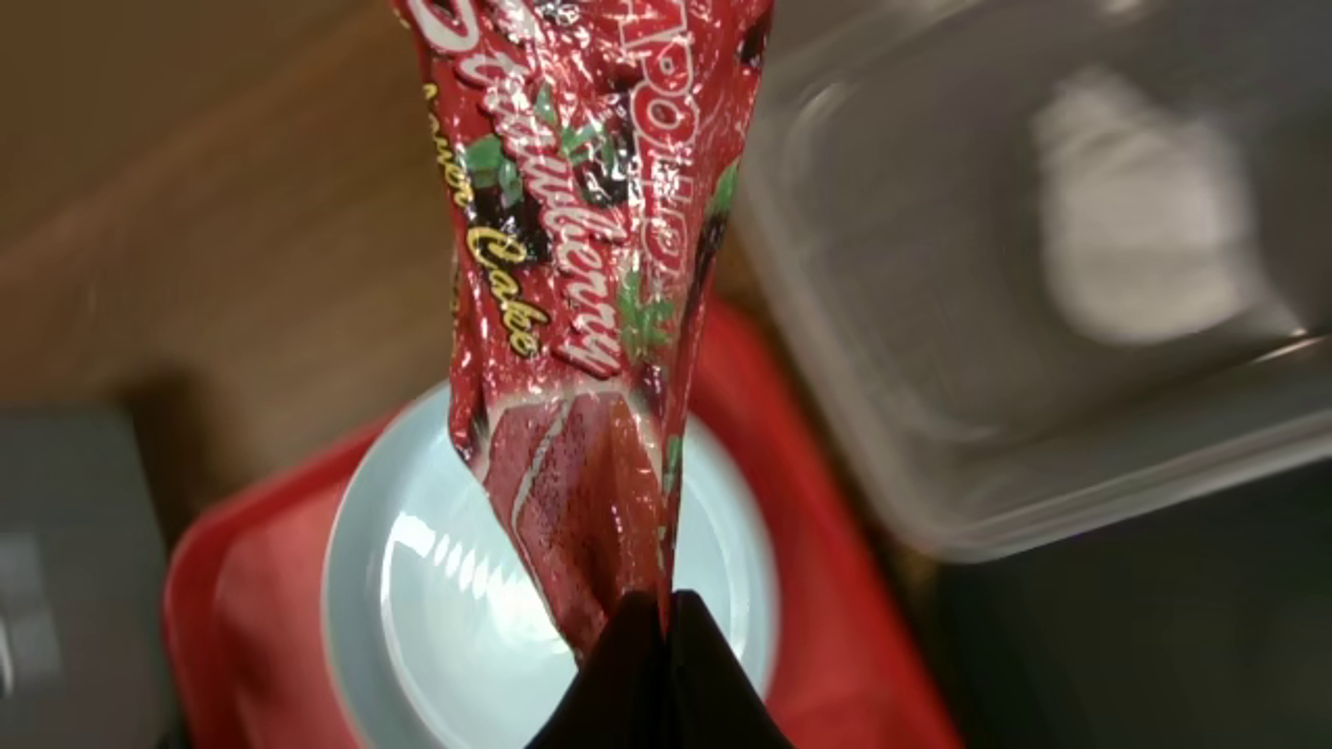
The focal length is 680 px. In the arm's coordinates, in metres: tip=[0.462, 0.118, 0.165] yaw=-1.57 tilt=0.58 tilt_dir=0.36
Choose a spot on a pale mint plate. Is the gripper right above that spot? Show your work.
Pale mint plate: at (450, 662)
Where the gripper would land: (758, 515)
Gap right in the image ≈ -0.128 m
Gap up in the image ≈ -0.066 m
Image right, in the arm's axes = (cos(yaw), sin(yaw)) = (cos(-1.57), sin(-1.57)) = (0.001, -1.000)
Image up, in the arm's axes = (-sin(yaw), cos(yaw)) = (1.000, 0.001)
Move = gap right × image right + gap up × image up = -0.128 × (0.001, -1.000) + (-0.066) × (1.000, 0.001) = (-0.066, 0.128) m
Goal = tip + move = (0.462, 0.118) + (-0.066, 0.128) = (0.396, 0.246) m
Length of the move = √((-0.066)² + 0.128²) = 0.144 m
Lined up (within 0.02 m)? 0.144 ≥ 0.02, so no
